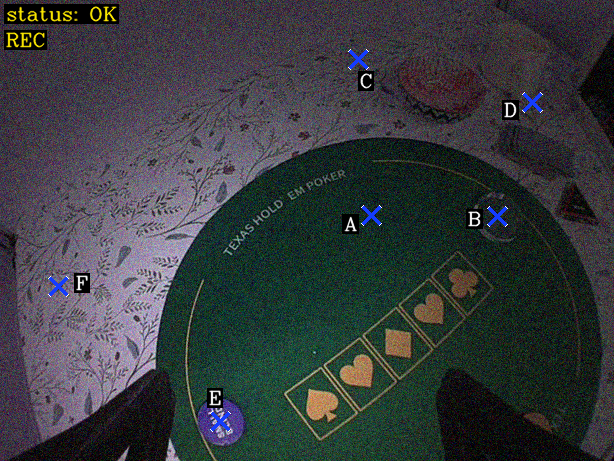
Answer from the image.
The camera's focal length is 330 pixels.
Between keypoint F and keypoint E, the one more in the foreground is keypoint E.
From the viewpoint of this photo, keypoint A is 35cm away.
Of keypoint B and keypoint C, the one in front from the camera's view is keypoint B.
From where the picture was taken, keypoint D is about 41cm away.
